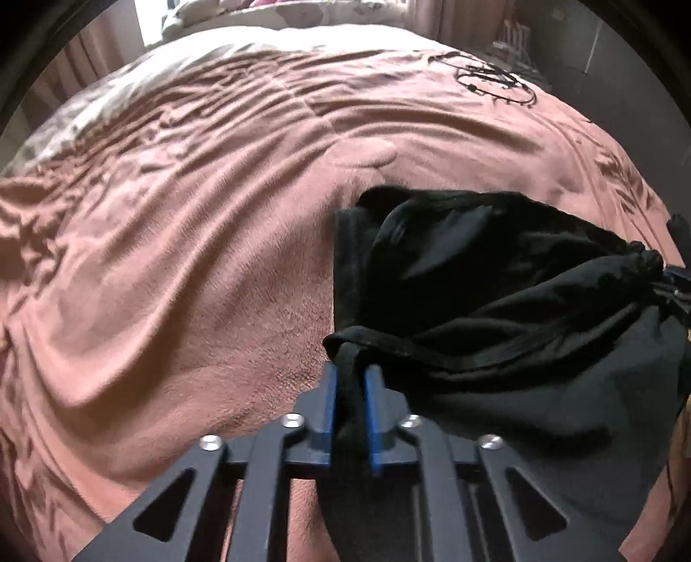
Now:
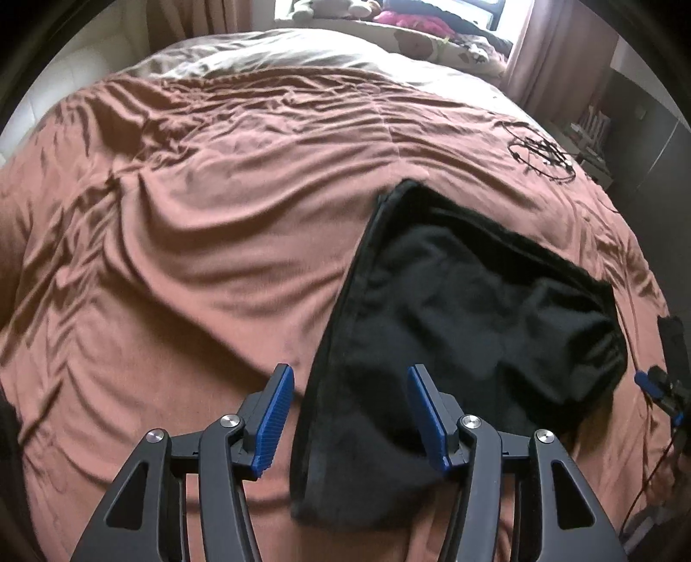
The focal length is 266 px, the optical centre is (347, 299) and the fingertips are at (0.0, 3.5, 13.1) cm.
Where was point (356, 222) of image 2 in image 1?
[314, 289]
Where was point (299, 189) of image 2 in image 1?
[195, 261]
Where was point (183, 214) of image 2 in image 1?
[68, 374]
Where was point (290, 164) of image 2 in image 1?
[174, 217]
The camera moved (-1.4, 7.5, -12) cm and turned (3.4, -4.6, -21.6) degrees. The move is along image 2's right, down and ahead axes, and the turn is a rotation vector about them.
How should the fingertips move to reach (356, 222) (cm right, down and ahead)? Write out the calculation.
In image 1: (314, 289)
Lens distortion: small
Without the rotation = (314, 289) rotated by (-3.4, 4.6, 21.6) degrees = (338, 297)
Shift in y = 297 - 222 = 75 px
Pixels from centre = 297 - 299 = -2 px
Depth = (focal length · move down - pixels from centre · move ahead) / shift = (266 · 7.5 - (-2) · (-12)) / 75 = (1995 - 24) / 75 = 1971 / 75 = 26.3 cm
Right of the camera ≈ 0.9 cm
Down from the camera ≈ -7.9 cm
Offset = (right, down, depth) - fingertips = (0.9, -7.9, 26.3) - (0.0, 3.5, 13.1) = (0.9, -11.4, 13.2) cm
Is that point where the fingertips would close? no
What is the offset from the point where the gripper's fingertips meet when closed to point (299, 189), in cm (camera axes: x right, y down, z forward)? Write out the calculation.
In image 1: (195, 261)
Lens distortion: too large to triangulate
Estimated depth ≈ 26.1 cm
Right of the camera ≈ -5.0 cm
Down from the camera ≈ -11.7 cm
Offset = (right, down, depth) - fingertips = (-5.0, -11.7, 26.1) - (0.0, 3.5, 13.1) = (-5.0, -15.2, 13.0) cm
Is that point where the fingertips would close? no
